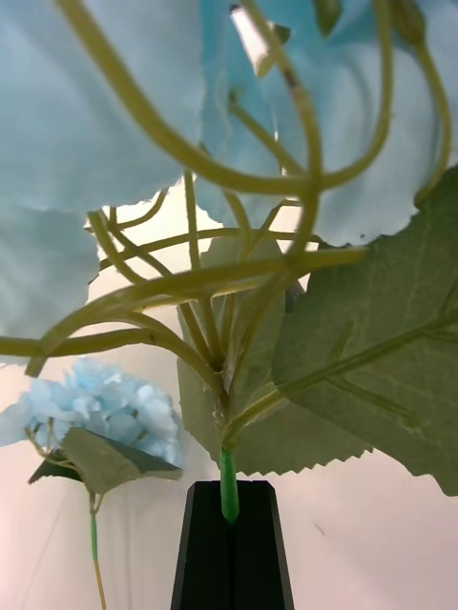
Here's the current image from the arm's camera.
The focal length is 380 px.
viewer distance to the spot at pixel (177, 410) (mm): 313
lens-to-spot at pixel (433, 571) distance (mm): 182
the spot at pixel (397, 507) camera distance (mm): 198
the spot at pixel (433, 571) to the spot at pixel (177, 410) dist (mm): 198
